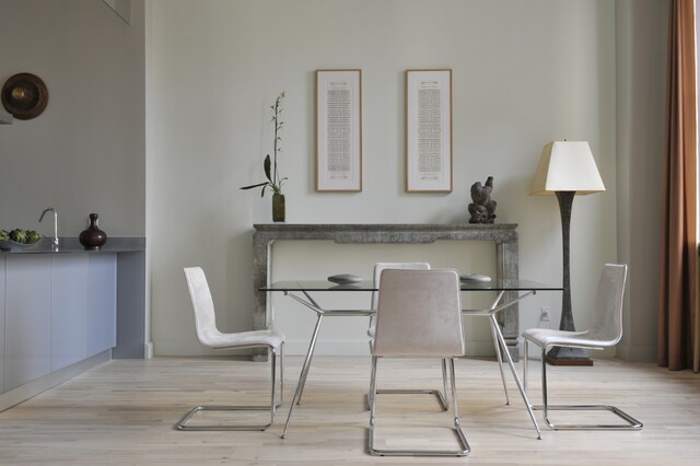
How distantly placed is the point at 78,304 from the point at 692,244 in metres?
4.22

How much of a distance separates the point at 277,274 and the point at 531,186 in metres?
2.17

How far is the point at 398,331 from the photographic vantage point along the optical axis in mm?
2734

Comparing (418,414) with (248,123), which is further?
(248,123)

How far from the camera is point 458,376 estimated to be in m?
4.11

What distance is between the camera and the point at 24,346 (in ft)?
11.1

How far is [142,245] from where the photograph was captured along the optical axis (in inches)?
188

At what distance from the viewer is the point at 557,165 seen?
4.41 metres

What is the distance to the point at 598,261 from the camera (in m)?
4.87

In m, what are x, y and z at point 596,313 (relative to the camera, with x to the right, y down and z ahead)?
(1.34, 0.44, 3.30)

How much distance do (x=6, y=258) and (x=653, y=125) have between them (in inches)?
175

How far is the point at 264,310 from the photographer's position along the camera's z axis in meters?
4.61

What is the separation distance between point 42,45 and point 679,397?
5.27 meters

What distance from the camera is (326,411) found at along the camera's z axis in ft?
10.7

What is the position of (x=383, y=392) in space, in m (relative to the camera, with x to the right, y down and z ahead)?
(0.20, 0.95, 3.64)

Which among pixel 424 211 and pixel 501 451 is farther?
pixel 424 211

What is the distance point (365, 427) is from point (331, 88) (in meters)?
2.89

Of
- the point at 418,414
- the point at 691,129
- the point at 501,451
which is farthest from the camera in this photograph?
the point at 691,129

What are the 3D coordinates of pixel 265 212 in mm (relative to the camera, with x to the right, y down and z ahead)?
(-684, -163, 4914)

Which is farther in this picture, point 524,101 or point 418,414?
point 524,101

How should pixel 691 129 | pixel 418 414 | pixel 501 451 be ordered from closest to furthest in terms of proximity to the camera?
pixel 501 451 < pixel 418 414 < pixel 691 129

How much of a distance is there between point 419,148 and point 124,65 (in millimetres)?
2437

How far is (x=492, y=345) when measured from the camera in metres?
4.86
